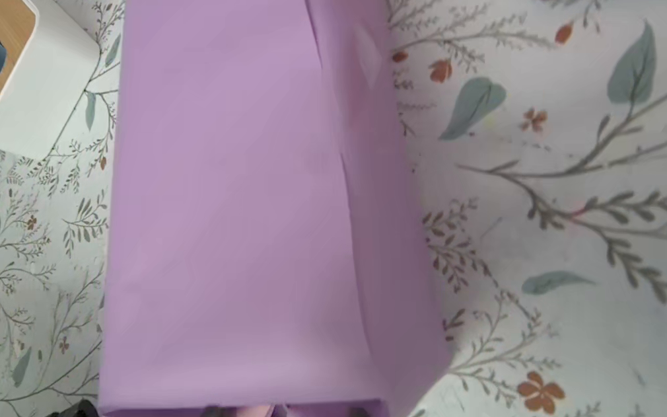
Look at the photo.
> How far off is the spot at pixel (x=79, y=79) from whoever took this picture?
The depth is 38.1 centimeters.
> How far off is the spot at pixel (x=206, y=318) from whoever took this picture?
The depth is 16.4 centimeters.
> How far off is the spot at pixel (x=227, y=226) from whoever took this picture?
The depth is 16.8 centimeters.
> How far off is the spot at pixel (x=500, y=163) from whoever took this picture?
The depth is 20.6 centimeters.
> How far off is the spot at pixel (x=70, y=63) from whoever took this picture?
The depth is 36.7 centimeters.
